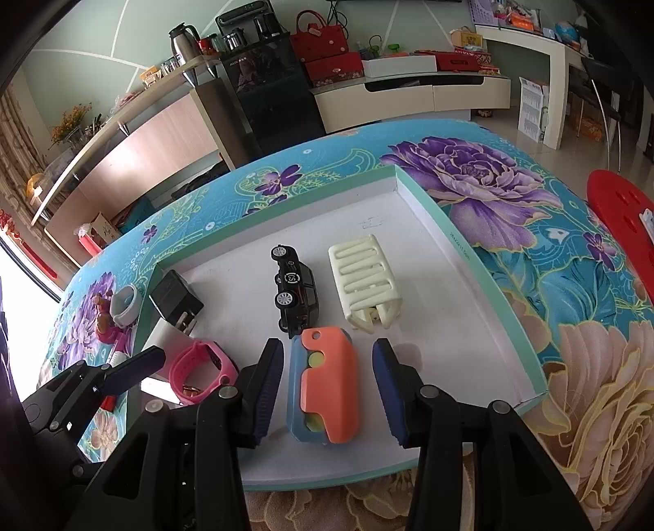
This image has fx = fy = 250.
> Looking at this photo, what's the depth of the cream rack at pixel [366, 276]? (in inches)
That's 5.3 in.
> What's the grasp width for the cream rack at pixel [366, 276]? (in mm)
Around 31 mm, I'd say.
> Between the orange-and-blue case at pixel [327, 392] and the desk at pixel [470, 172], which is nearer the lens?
The orange-and-blue case, it seems.
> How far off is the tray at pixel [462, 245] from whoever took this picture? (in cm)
15.4 cm or so.
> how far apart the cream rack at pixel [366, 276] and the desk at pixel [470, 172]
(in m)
Best guess: 0.209 m.
